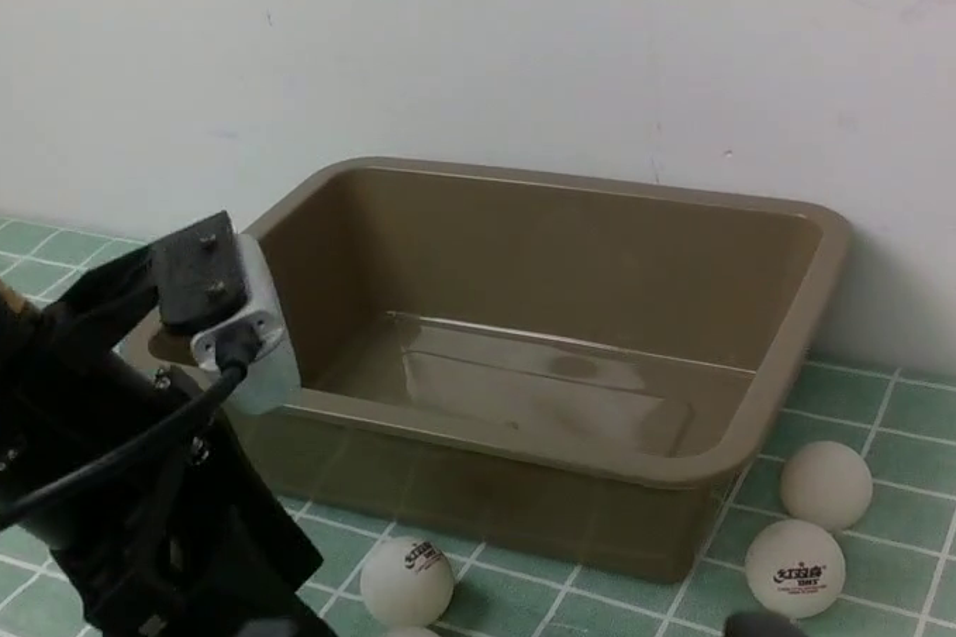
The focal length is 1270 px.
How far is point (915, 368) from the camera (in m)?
0.660
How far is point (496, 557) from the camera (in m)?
0.585
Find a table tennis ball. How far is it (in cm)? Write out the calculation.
Position in the image: (825, 479)
Endpoints: (783, 468), (870, 499)
Size in the image = √((870 - 783)² + (499 - 468)²) = 92 px
Physical size ≈ 3.9 cm
Depth = focal length · physical size / size in the image = 1270 · 3.9 / 92 = 53.8 cm
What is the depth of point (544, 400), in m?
0.676
